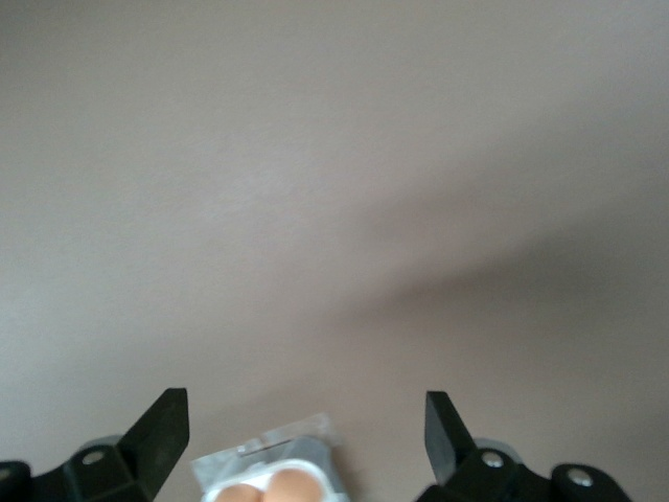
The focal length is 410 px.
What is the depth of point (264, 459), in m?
0.317
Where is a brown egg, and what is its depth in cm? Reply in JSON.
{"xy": [291, 485], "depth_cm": 29.5}
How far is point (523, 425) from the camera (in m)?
0.296
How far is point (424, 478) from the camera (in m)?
0.315
